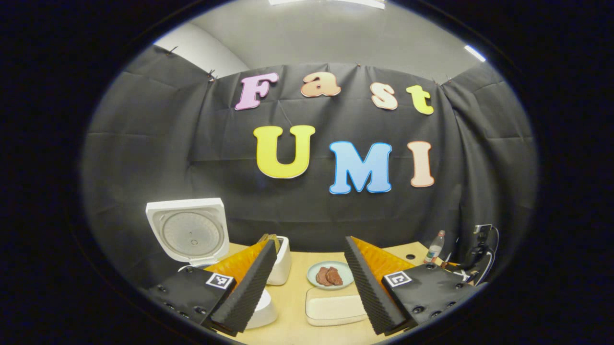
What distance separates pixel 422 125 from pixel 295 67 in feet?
3.321

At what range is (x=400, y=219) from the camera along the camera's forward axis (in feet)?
2.499

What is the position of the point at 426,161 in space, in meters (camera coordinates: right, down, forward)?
(0.711, -0.093, 0.709)

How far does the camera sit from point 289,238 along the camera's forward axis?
857 mm

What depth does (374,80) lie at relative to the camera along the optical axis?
2.620 feet

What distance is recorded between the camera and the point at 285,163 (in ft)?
2.856

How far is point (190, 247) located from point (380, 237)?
0.965 m

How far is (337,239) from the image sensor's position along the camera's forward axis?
2.735 feet

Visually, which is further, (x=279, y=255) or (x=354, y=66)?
(x=354, y=66)

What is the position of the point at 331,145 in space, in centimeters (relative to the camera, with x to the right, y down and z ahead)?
(13.4, -18.5, 83.4)

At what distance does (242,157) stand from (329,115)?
603 mm

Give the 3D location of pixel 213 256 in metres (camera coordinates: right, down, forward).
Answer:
(-0.336, 0.332, 0.400)

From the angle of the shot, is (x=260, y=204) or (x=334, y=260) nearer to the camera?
(x=334, y=260)

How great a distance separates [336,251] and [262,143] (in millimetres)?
875

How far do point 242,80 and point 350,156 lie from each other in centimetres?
104.3

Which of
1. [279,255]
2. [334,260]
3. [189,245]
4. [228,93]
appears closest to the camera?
[189,245]

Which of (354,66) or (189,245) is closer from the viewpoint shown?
(189,245)

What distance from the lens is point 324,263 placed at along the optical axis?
0.639 metres

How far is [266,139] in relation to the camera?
2.833 ft

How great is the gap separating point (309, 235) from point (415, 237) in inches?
27.83

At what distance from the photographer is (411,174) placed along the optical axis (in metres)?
0.751

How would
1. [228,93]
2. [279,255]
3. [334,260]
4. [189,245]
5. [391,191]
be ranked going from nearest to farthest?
[189,245], [279,255], [334,260], [391,191], [228,93]

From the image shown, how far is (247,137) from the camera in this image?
874 mm
